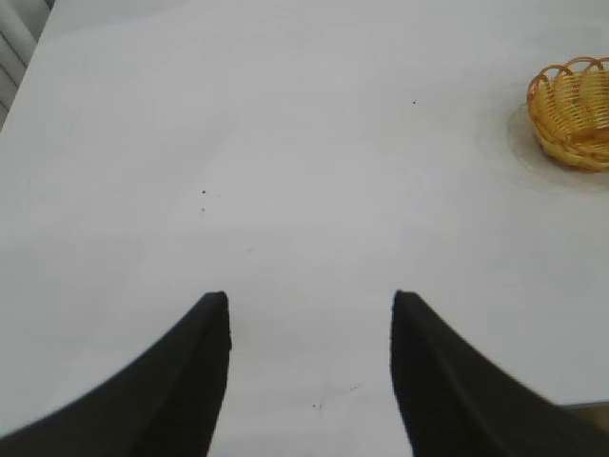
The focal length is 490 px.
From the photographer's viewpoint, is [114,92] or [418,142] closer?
[418,142]

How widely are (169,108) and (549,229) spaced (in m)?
0.380

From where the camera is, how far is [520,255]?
394 mm

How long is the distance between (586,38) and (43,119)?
23.03 inches

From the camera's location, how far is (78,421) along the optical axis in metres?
0.069

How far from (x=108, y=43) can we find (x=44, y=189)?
21.7 cm

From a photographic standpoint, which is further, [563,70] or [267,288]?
[563,70]

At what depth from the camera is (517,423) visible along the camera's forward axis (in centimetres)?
6.9

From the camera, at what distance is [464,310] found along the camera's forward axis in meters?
0.370

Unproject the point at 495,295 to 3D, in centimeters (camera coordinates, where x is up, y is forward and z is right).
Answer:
(-6.1, 37.6, 14.0)

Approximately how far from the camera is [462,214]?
0.419m

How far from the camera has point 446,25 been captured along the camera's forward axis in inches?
22.38

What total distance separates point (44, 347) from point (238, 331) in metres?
0.146

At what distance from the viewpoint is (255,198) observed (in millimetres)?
441

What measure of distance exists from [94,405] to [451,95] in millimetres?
488

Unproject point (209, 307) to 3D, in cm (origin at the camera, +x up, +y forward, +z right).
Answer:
(-2.0, 10.8, -2.2)

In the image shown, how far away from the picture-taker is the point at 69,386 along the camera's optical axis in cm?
35.6

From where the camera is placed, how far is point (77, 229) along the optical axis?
16.99 inches

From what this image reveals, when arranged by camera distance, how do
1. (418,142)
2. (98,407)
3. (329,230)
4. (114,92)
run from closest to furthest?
(98,407) < (329,230) < (418,142) < (114,92)

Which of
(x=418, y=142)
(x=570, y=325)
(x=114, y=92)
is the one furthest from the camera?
(x=114, y=92)

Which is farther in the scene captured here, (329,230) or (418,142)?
(418,142)

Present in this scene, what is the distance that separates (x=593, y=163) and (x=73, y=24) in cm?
58.9

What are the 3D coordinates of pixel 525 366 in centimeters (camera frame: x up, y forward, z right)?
(-10.5, 34.6, 15.0)
